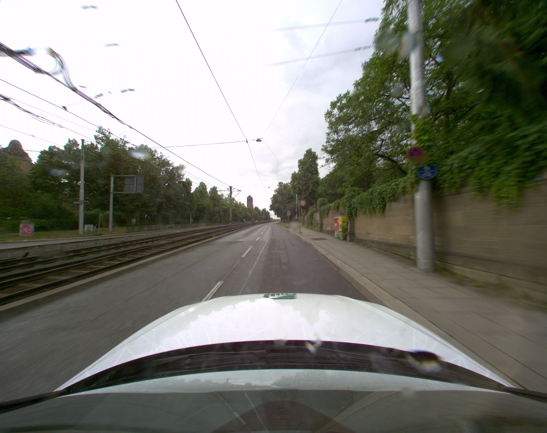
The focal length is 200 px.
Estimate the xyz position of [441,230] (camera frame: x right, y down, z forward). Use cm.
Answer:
(410, 37, 512)

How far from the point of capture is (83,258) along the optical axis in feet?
27.0

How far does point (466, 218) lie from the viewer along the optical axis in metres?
4.42

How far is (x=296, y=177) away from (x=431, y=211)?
39176 mm

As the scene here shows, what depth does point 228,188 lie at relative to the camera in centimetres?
3953

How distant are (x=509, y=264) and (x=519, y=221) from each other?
74 cm

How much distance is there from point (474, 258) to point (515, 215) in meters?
1.13

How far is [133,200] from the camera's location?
105 ft

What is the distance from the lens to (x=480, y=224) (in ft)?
13.5

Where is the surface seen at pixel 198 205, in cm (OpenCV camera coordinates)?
(-2236, -268, 5835)

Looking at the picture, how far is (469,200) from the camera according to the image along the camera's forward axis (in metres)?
4.34

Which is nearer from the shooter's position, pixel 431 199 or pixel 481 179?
pixel 481 179

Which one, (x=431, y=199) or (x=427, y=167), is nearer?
(x=427, y=167)

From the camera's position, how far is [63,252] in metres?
9.87

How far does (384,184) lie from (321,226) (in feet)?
42.3

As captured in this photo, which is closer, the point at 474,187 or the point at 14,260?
the point at 474,187

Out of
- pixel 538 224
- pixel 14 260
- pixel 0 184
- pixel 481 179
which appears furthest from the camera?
pixel 0 184

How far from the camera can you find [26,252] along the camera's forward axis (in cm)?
970

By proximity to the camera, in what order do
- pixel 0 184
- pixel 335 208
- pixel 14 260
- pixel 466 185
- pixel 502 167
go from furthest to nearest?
1. pixel 0 184
2. pixel 335 208
3. pixel 14 260
4. pixel 466 185
5. pixel 502 167

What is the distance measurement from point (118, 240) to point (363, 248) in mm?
16904

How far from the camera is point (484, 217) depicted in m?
4.02

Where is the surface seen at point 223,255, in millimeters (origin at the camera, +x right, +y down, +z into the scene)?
(-2213, 1615, 8419)

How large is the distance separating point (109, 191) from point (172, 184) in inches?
665
